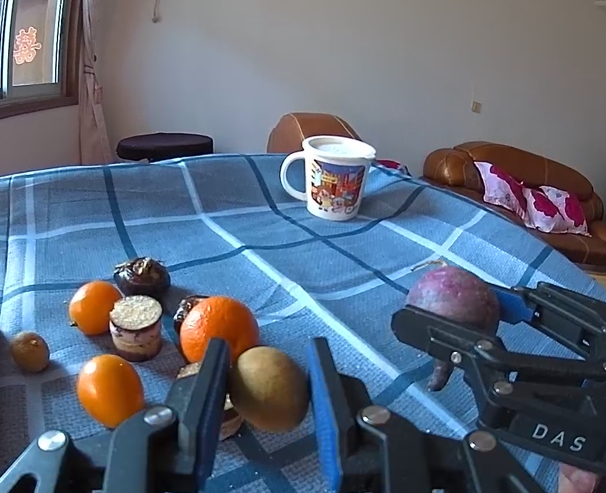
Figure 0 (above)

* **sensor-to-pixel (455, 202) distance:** 0.46 metres
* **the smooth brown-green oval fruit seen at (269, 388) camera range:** 0.10 metres
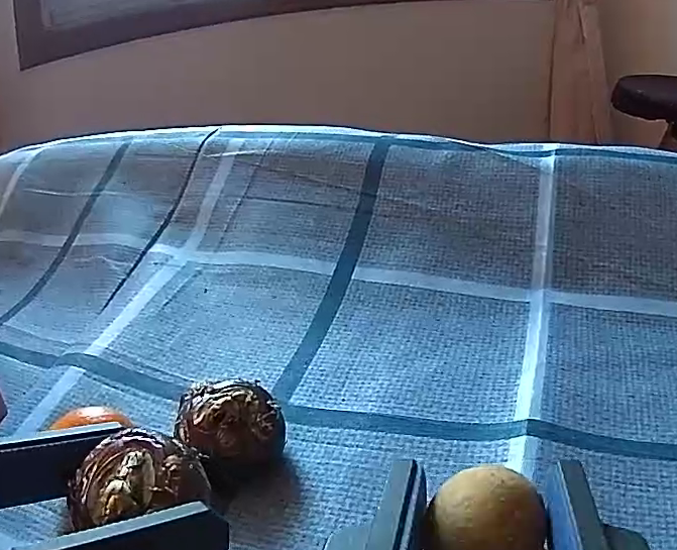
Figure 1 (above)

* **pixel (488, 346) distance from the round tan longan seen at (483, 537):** 0.19 metres
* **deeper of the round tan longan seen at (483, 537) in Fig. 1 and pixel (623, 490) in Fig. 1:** pixel (623, 490) in Fig. 1
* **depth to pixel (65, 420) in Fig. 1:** 0.21 metres
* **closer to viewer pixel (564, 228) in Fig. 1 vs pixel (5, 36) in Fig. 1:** pixel (564, 228) in Fig. 1
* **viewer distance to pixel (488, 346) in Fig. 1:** 0.28 metres
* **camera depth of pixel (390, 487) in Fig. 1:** 0.11 metres
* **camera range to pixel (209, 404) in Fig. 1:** 0.22 metres
